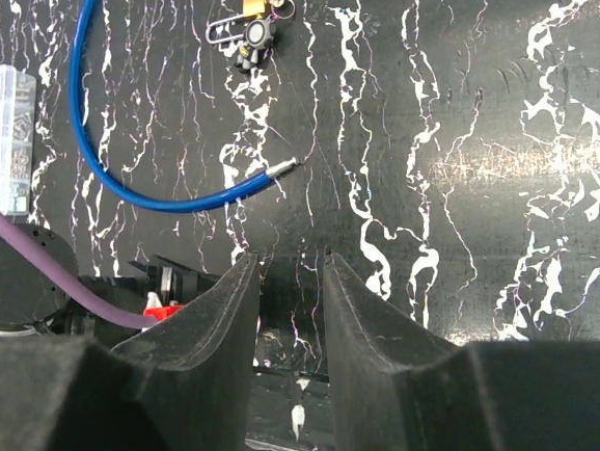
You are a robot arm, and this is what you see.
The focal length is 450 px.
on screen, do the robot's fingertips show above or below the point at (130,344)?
The robot's fingertips appear above the point at (130,344) in the picture.
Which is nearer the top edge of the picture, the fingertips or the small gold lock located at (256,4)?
The small gold lock located at (256,4) is closer to the top edge than the fingertips.
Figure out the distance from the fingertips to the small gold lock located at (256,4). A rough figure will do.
Distance is 14 inches.
